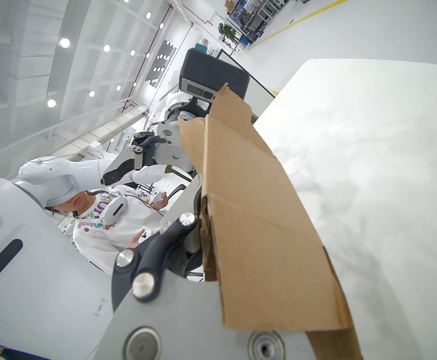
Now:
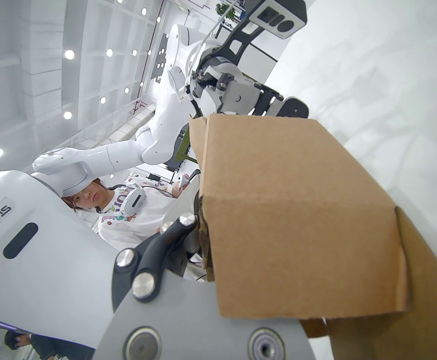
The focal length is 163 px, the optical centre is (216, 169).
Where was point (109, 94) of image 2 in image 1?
[99, 89]
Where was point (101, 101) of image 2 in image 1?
[90, 94]
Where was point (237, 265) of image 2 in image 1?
moved
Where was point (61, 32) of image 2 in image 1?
[60, 19]
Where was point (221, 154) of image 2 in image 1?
moved
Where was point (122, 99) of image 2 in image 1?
[112, 95]
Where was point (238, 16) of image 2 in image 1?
[238, 38]
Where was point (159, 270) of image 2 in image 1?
on the gripper
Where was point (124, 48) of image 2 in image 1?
[123, 47]
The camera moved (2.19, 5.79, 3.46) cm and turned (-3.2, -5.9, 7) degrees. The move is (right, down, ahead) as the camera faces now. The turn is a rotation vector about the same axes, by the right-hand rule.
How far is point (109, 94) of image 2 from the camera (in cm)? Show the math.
Match in image 1: (99, 89)
Lens distortion: too large to triangulate
Depth ≈ 494.4 cm
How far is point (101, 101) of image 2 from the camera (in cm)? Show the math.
Match in image 1: (90, 94)
Lens distortion: too large to triangulate
Depth ≈ 478.4 cm
